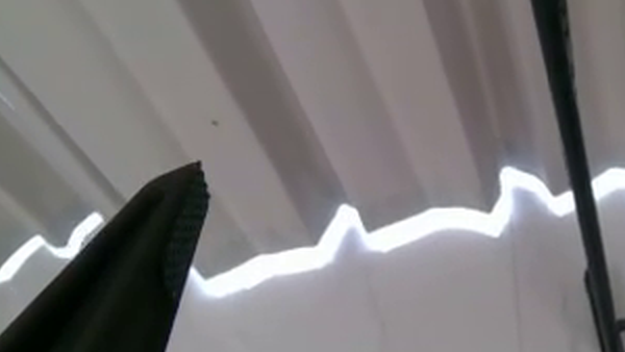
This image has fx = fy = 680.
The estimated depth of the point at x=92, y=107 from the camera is 1.250 m.
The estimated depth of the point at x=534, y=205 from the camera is 1.291 m.
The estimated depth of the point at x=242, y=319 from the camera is 1.387 m.
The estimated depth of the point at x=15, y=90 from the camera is 1.356 m.
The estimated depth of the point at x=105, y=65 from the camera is 1.180 m.
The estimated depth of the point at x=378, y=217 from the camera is 1.376 m.
